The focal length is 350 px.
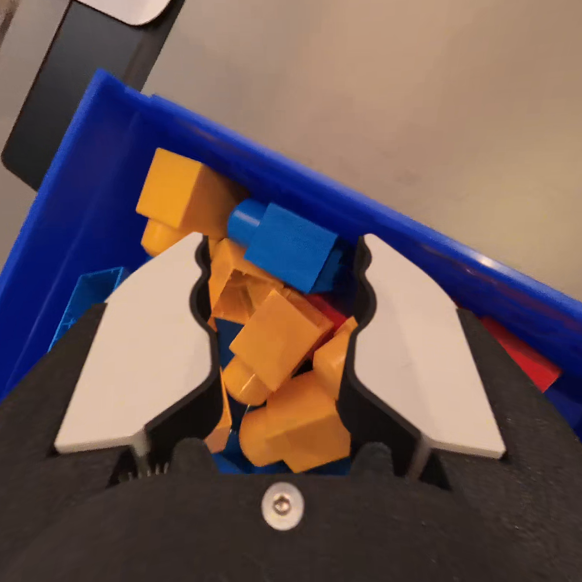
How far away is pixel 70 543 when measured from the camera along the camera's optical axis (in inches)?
1.90

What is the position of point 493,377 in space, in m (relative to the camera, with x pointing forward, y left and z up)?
(0.076, -0.042, -0.017)

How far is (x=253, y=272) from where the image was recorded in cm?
18.6

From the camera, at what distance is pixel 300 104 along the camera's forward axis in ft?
0.75

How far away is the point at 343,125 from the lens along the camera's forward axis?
0.22 metres

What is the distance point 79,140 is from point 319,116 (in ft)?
0.47

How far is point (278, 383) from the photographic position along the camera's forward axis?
0.565ft

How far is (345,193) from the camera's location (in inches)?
4.73

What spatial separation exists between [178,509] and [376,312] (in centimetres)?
6.0

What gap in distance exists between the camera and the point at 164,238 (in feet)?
0.63

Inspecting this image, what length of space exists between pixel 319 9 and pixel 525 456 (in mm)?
269

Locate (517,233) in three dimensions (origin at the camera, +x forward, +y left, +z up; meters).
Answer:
(0.195, -0.125, 0.033)

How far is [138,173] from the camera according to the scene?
199mm

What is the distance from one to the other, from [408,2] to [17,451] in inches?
10.92

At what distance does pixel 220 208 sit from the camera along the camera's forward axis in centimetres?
21.0

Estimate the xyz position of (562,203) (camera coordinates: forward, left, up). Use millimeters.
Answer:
(187, -145, 48)
